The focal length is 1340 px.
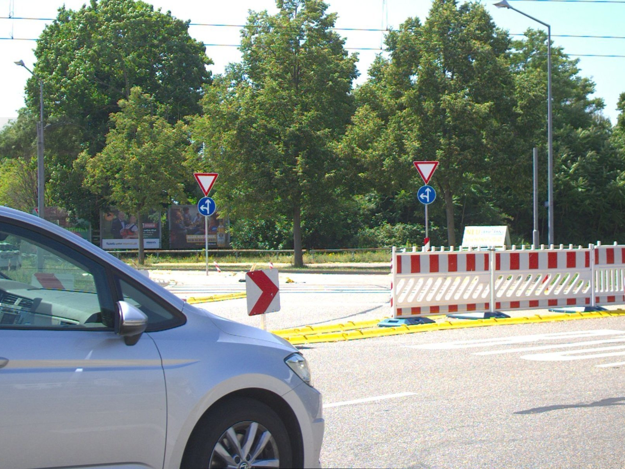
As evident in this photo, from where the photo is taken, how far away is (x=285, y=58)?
62815 millimetres

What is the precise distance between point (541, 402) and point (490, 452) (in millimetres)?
2704

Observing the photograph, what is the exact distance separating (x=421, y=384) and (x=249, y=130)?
46.2 meters

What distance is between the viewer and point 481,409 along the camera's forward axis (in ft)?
34.7

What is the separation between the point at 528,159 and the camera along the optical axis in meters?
53.7

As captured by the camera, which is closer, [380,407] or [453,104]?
[380,407]

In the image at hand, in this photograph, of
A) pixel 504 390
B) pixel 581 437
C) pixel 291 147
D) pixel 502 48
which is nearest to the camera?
pixel 581 437

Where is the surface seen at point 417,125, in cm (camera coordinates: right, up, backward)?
(438, 450, -5568)

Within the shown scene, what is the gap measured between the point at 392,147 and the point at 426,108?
223cm

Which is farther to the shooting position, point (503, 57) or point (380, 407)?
point (503, 57)

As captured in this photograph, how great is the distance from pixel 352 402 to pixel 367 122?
163 feet

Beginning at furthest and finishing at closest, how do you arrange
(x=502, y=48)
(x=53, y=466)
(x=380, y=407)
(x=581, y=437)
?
1. (x=502, y=48)
2. (x=380, y=407)
3. (x=581, y=437)
4. (x=53, y=466)

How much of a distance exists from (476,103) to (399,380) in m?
41.1

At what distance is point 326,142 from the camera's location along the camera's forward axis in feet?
197

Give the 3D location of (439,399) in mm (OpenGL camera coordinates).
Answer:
(1073, -1382, -11321)

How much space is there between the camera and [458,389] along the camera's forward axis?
1181 cm

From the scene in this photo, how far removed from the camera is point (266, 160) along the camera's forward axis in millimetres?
59234

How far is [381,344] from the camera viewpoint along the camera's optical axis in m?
15.9

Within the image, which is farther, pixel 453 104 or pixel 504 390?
pixel 453 104

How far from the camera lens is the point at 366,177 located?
6223cm

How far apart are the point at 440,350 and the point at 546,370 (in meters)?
2.12

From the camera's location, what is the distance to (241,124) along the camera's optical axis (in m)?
58.9

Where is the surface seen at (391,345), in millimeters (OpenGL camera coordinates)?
(936, -1309, -15968)
